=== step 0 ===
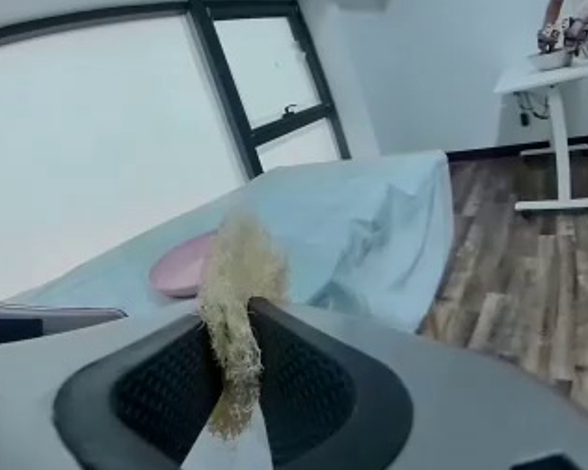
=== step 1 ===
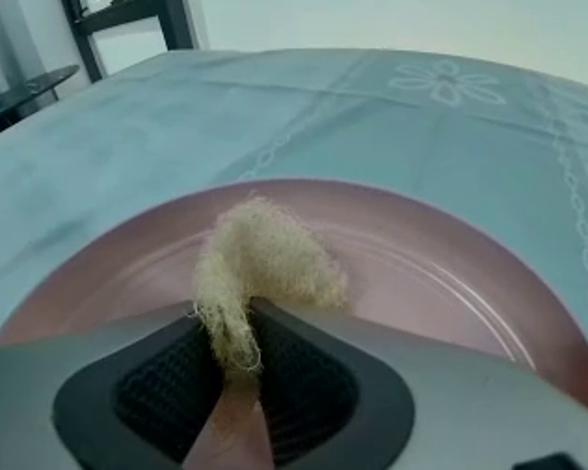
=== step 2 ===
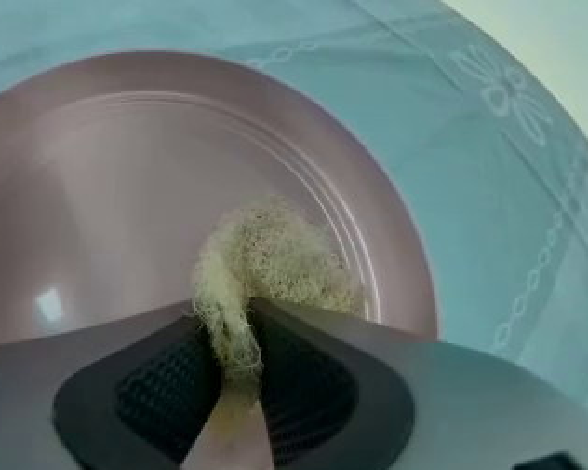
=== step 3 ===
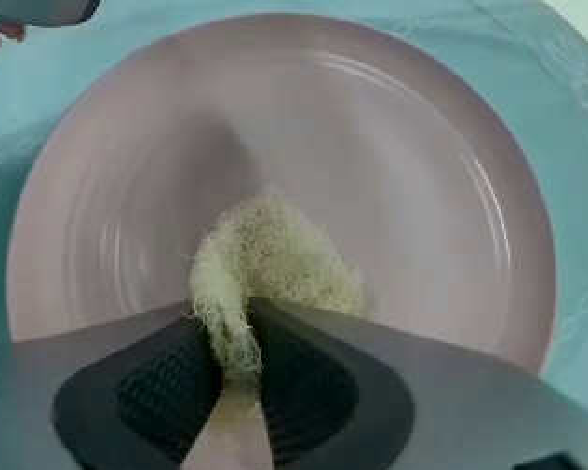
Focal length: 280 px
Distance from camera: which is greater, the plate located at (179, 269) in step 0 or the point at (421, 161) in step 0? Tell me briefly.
The point at (421, 161) in step 0.
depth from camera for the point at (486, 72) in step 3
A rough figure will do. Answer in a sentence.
I'd say 20 centimeters.
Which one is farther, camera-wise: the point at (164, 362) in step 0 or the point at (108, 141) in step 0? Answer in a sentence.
I'd go with the point at (108, 141) in step 0.
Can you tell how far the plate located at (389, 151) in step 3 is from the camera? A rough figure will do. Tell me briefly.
16 centimeters or so.
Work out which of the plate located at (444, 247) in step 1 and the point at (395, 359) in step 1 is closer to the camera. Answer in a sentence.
The point at (395, 359) in step 1 is the nearer one.
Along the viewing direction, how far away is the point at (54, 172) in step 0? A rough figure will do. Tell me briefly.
Estimated at 91 centimeters.
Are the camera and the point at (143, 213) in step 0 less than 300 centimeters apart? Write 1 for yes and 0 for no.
1
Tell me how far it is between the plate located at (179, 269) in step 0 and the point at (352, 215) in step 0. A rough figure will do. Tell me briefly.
Roughly 39 centimeters.
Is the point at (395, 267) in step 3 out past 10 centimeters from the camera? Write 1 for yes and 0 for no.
1
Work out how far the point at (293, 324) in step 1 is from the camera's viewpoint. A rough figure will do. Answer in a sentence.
It's about 9 centimeters away.
